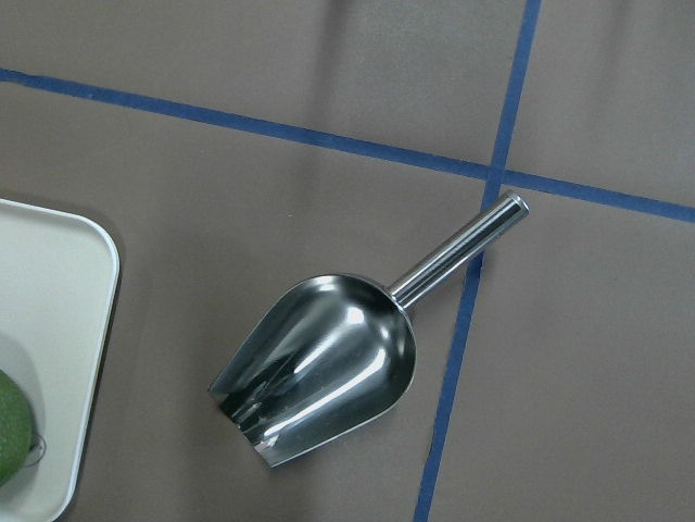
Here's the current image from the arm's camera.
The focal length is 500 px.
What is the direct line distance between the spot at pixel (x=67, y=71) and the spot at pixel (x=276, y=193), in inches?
Estimated: 6.7 in.
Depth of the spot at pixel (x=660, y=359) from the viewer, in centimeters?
Roughly 34.6 cm from the viewpoint.
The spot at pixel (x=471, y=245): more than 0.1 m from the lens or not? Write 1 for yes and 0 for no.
1
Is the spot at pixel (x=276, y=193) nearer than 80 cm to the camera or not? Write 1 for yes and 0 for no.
1
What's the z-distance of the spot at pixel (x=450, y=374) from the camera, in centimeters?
About 35.0 cm from the camera.
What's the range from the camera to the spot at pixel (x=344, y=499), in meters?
0.354 m, roughly.
